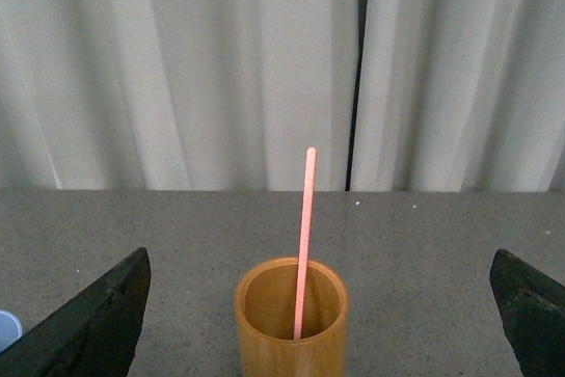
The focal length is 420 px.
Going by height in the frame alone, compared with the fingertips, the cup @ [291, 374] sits lower.
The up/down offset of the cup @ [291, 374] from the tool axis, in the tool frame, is 18.3 cm down.
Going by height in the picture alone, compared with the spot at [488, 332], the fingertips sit higher.
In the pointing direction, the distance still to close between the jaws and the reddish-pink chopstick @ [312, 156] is 19.5 cm.
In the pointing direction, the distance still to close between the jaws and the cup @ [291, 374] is 9.0 cm.
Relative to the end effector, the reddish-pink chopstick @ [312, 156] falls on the right.
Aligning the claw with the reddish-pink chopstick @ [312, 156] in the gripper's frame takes 1.6 cm to the right and 7.7 cm down.
